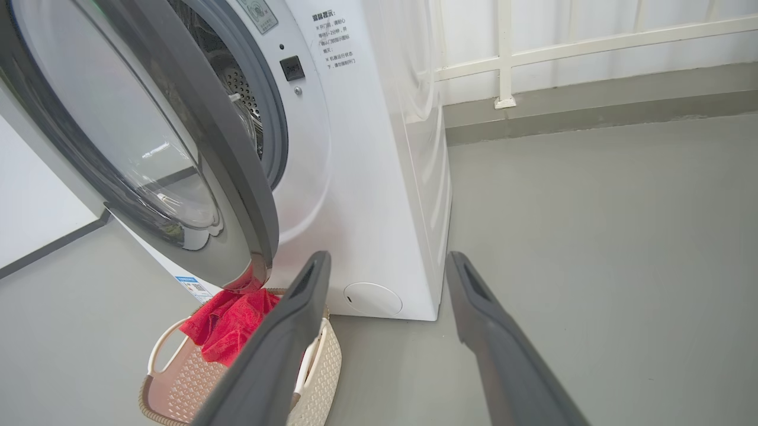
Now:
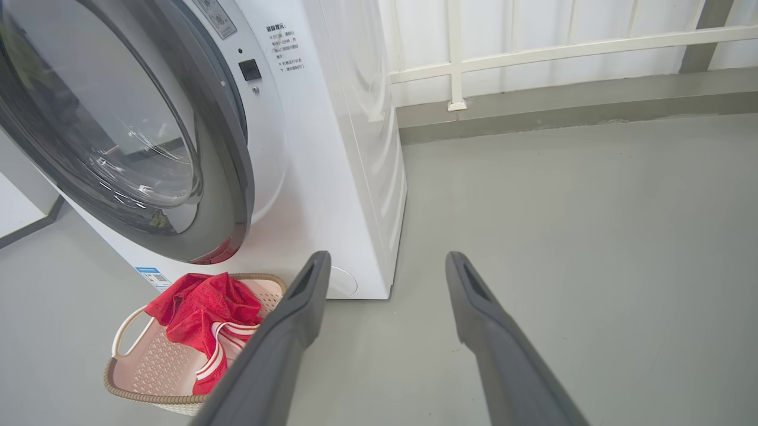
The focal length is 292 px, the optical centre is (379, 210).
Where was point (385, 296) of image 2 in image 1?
[433, 317]
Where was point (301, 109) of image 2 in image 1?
[349, 111]
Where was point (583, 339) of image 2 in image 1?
[677, 381]
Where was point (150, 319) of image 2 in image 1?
[185, 337]
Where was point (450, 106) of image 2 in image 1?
[497, 104]
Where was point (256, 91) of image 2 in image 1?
[298, 93]
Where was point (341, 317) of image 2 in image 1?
[384, 338]
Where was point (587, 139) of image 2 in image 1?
[658, 138]
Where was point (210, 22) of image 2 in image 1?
[248, 14]
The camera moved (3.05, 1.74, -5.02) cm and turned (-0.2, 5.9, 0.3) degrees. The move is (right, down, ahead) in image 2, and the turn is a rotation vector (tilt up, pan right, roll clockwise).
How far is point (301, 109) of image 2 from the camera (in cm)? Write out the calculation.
Match in image 1: (349, 111)
Lens distortion: small
Without the rotation = (349, 111) rotated by (0.2, -5.9, -0.3) degrees = (318, 108)
Parallax in x = 318 - 301 = 17 px
Pixels from centre = 318 - 379 = -61 px
Depth = (focal length * move right - pixels from centre * move ahead) / parallax = (292 * 3.05 - (-61) * (-5.02)) / 17 = (890.6 - 306.22) / 17 = 584.38 / 17 = 34.4 cm
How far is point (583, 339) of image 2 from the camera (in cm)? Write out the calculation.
Match in image 1: (677, 381)
Lens distortion: too large to triangulate
Estimated depth ~ 42.8 cm
